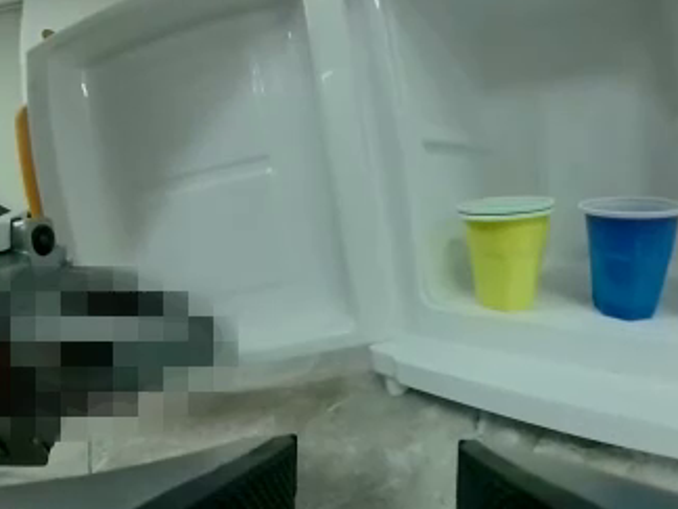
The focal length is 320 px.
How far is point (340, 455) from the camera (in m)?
0.230
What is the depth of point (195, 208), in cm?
26.1
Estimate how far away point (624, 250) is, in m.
0.171
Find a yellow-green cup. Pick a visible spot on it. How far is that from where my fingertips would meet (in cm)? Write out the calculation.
Where the fingertips would meet: at (358, 435), depth ≈ 10.7 cm
Yellow-green cup: at (507, 254), depth ≈ 21.9 cm
Forward = object depth − fingertip depth = 21.9 − 10.7 = 11.2 cm
Right of the fingertips ≈ 10.0 cm
Down from the fingertips ≈ -7.6 cm
Distance = √(forward² + right² + down²) = √(11.2² + 10.0² + (-7.6)²) = 16.8 cm
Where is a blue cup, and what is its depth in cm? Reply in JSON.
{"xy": [633, 258], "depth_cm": 16.9}
